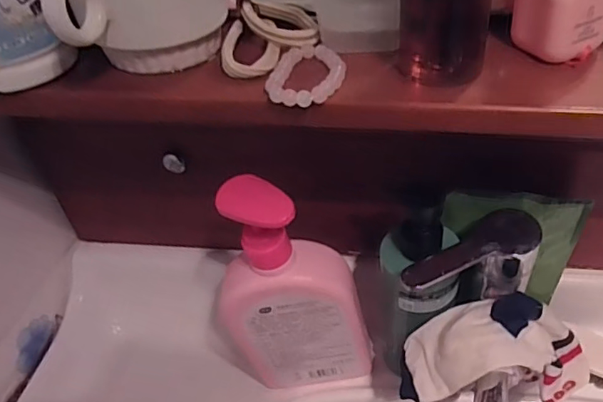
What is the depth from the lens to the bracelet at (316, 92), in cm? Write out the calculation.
Opposite edges: (267, 77), (345, 77)
Real size parallel to the image plane ≈ 4.2 cm
Apparent size = 345 - 267 = 78 px
Focal length ≈ 540 px
Distance from the camera = focal length · real size / apparent size = 540 · 4.2 / 78 = 29.1 cm
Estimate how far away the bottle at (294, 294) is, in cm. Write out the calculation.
Opposite edges: (252, 174), (308, 385)
Real size parallel to the image plane ≈ 16.6 cm
Apparent size = √((308 - 252)² + (385 - 174)²) = 218 px
Distance from the camera = focal length · real size / apparent size = 540 · 16.6 / 218 = 41.1 cm
